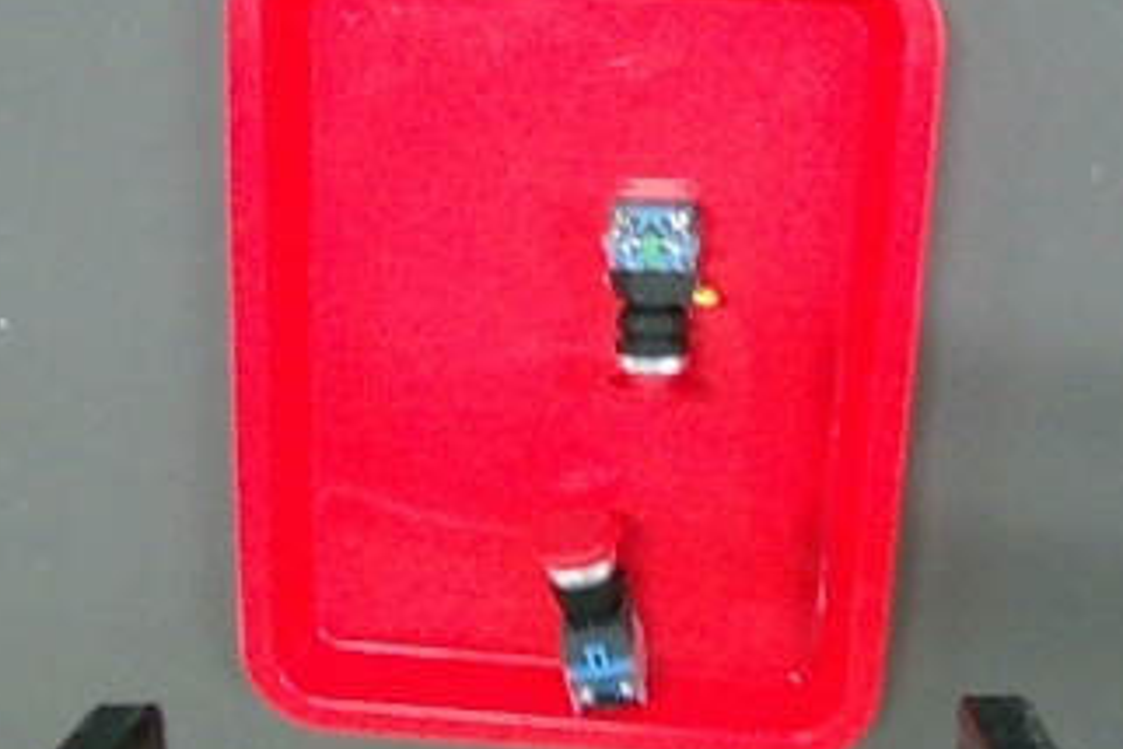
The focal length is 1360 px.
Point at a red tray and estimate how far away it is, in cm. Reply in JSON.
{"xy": [453, 89], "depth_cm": 53.3}
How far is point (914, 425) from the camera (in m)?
0.553
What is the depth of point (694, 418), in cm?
55.7
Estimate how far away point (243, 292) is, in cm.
53.0
